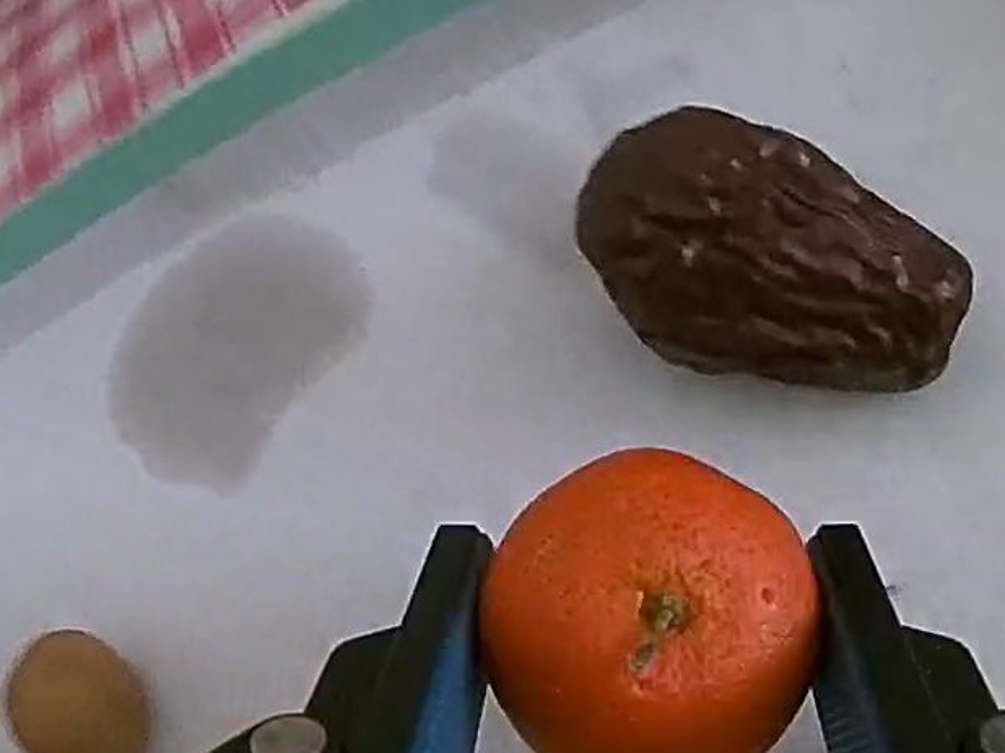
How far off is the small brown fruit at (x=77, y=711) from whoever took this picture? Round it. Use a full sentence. Relative to the camera, the small brown fruit at (x=77, y=711) sits at a depth of 5 inches.
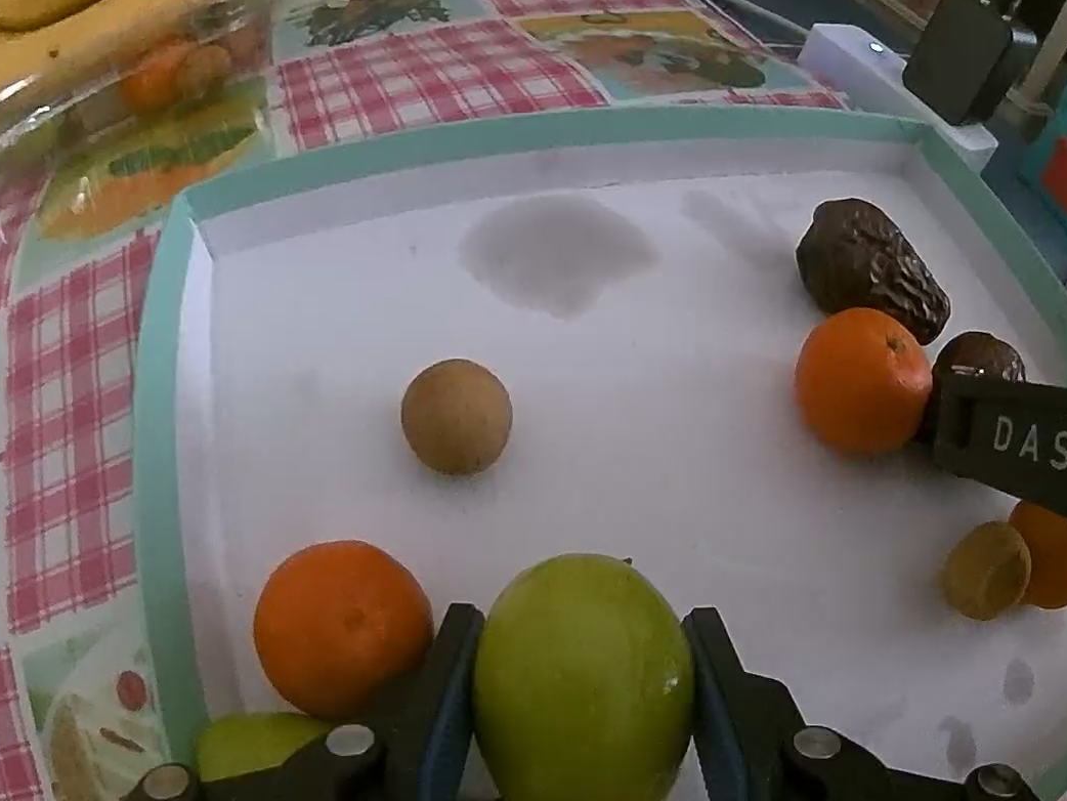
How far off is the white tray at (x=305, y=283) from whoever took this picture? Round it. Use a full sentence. Relative to the camera, the white tray at (x=305, y=283) sits at a depth of 7 inches.
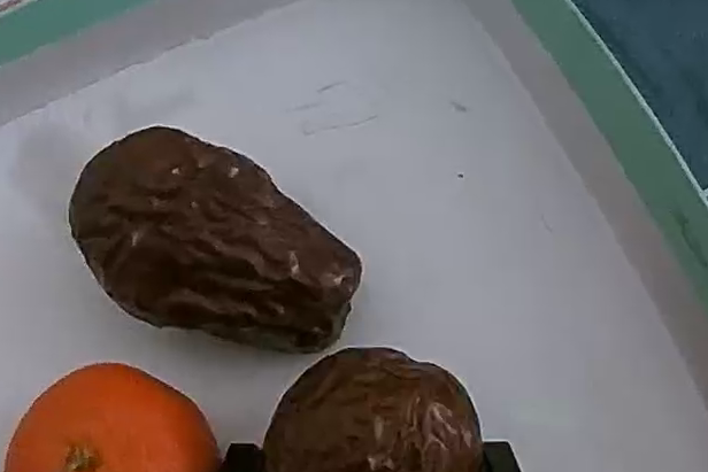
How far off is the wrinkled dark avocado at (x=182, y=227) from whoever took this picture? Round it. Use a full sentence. Relative to the camera, the wrinkled dark avocado at (x=182, y=227) sits at a depth of 5 inches.
